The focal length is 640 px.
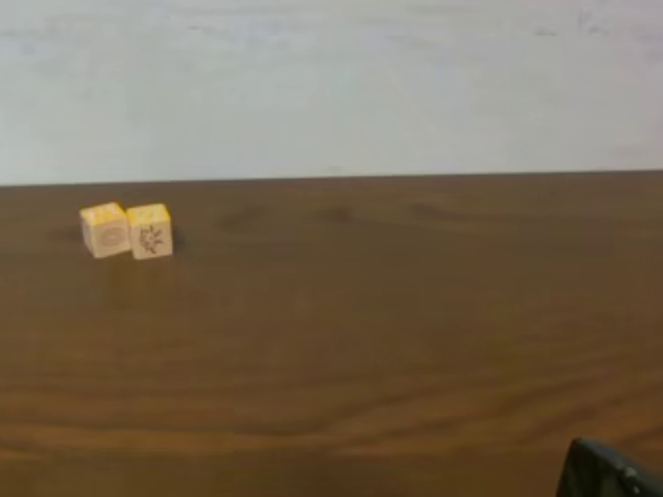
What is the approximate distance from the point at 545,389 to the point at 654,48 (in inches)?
14.91

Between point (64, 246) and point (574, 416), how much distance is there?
0.372m

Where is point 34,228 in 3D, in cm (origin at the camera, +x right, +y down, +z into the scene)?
(-24.7, -1.7, 50.5)

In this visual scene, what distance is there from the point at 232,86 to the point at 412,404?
0.333 meters

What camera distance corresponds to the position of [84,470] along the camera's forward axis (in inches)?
11.70

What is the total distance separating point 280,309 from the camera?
1.403 ft

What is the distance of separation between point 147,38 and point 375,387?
0.353 meters

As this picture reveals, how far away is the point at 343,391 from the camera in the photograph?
1.193ft

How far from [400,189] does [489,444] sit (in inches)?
12.32

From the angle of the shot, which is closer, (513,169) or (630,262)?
(630,262)

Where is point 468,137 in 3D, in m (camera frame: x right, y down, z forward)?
(0.123, -0.102, 0.624)

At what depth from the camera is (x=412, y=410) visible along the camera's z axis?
35.4cm

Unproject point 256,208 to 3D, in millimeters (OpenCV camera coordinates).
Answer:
(-67, -34, 558)

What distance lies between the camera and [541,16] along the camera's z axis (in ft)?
1.903

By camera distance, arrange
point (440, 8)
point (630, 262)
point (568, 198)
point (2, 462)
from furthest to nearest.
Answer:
point (568, 198) → point (440, 8) → point (630, 262) → point (2, 462)

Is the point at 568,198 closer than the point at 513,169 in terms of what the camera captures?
Yes

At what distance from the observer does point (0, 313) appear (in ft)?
1.316

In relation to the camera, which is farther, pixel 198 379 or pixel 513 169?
pixel 513 169

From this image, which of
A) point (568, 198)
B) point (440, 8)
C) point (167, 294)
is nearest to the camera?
point (167, 294)

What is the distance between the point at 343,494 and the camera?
0.989ft

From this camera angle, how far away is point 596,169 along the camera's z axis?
0.663 metres

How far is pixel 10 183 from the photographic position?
0.576m

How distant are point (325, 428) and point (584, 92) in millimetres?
433
